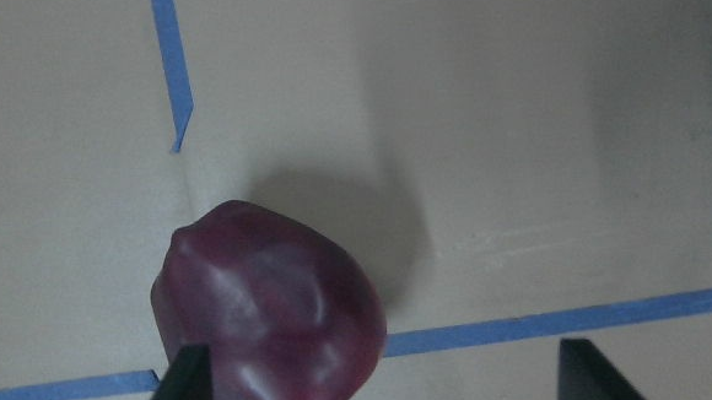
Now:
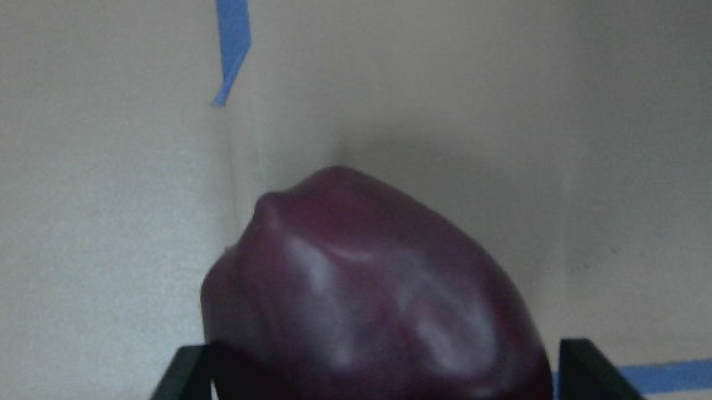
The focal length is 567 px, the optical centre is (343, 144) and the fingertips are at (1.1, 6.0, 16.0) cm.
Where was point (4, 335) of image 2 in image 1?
[45, 327]
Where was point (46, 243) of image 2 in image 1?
[67, 260]
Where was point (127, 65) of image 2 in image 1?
[109, 129]
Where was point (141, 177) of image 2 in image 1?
[127, 207]
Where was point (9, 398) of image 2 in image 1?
[52, 370]
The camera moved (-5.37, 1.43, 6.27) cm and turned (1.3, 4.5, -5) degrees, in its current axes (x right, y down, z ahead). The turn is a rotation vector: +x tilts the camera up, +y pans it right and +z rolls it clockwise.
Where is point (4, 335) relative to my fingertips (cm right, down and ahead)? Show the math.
Same point in image 1: (45, 327)
Lens distortion: small
Corrected for the turn = (45, 327) rotated by (-1.3, -4.5, 5) degrees = (-33, 320)
Disparity in x = -33 - 4 = -37 px
Pixels from centre = -33 - 343 = -376 px
Depth = (focal length * move right - pixels from centre * move ahead) / disparity = (567 * (-5.37) - (-376) * 6.27) / (-37) = (-3044.79 - (-2357.52)) / (-37) = -687.27 / (-37) = 18.6 cm
Right of the camera = (x - centre x) * depth / focal length = (4 - 343) * 18.6 / 567 = -11.1 cm
Down from the camera = (y - centre y) * depth / focal length = (335 - 144) * 18.6 / 567 = 6.3 cm
From the fingertips = (right, down, depth) - fingertips = (-11.1, 6.3, 18.6) - (1.1, 6.0, 16.0) = (-12.2, 0.3, 2.6) cm
Between the fingers? no
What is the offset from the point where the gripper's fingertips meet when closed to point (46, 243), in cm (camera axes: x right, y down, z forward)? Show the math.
Same point in image 1: (67, 260)
Lens distortion: small
Corrected for the turn = (67, 260) rotated by (-1.3, -4.5, 5) degrees = (-2, 251)
Disparity in x = -2 - 46 = -48 px
Pixels from centre = -2 - 343 = -345 px
Depth = (focal length * move right - pixels from centre * move ahead) / disparity = (567 * (-5.37) - (-345) * 6.27) / (-48) = (-3044.79 - (-2163.15)) / (-48) = -881.64 / (-48) = 18.4 cm
Right of the camera = (x - centre x) * depth / focal length = (46 - 343) * 18.4 / 567 = -9.6 cm
Down from the camera = (y - centre y) * depth / focal length = (243 - 144) * 18.4 / 567 = 3.2 cm
From the fingertips = (right, down, depth) - fingertips = (-9.6, 3.2, 18.4) - (1.1, 6.0, 16.0) = (-10.7, -2.8, 2.4) cm
Between the fingers? no
